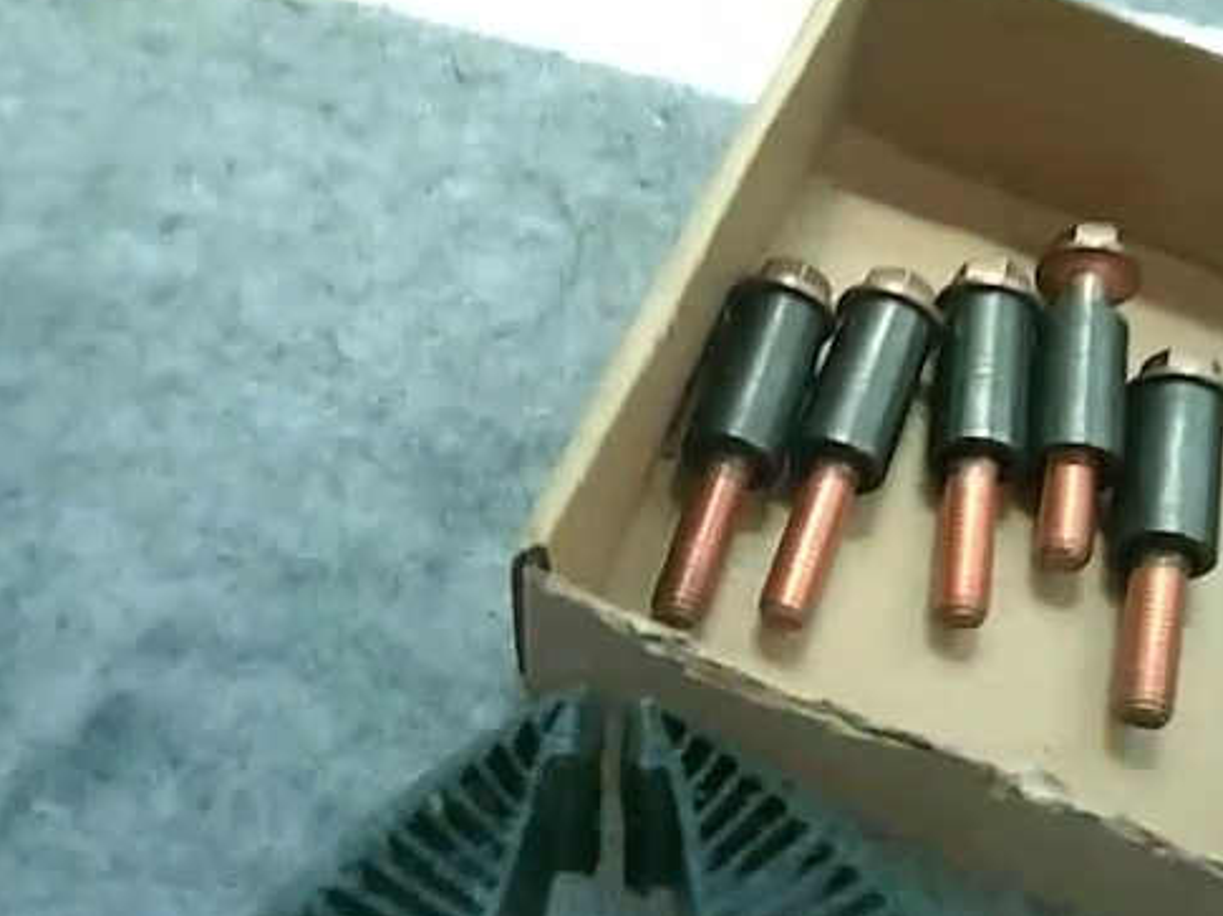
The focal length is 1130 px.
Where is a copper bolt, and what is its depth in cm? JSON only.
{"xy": [967, 521], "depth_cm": 19.9}
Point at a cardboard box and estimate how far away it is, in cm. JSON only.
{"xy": [954, 114], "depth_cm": 24.3}
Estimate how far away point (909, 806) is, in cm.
15.8
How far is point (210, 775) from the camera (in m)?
0.172
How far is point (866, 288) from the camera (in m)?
0.212
